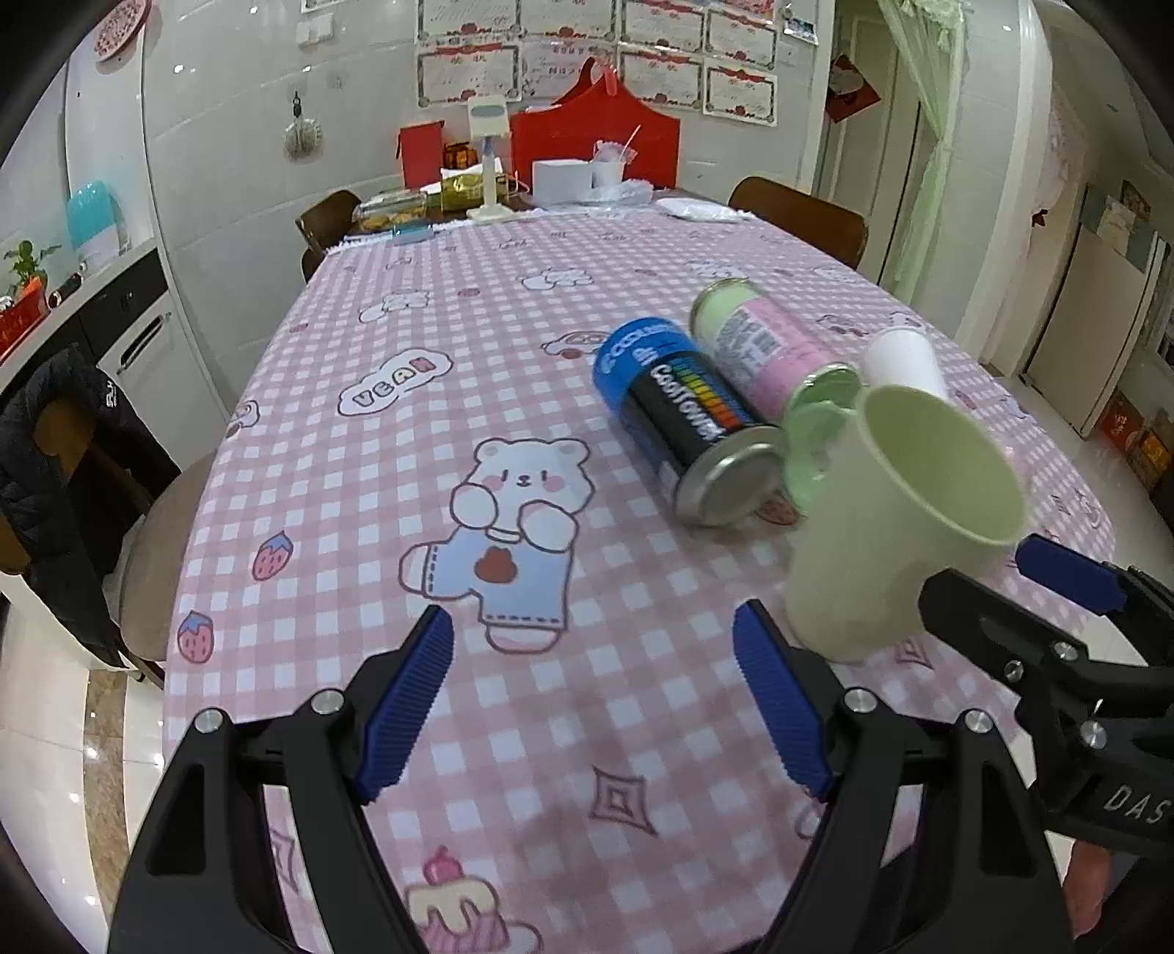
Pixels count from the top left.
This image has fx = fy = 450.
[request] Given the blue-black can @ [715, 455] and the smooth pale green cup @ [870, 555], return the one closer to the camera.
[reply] smooth pale green cup
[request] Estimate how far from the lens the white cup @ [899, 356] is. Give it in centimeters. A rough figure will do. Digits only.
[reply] 27
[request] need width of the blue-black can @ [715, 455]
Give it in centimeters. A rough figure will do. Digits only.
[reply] 5
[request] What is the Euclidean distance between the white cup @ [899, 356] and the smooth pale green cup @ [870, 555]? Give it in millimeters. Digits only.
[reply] 234
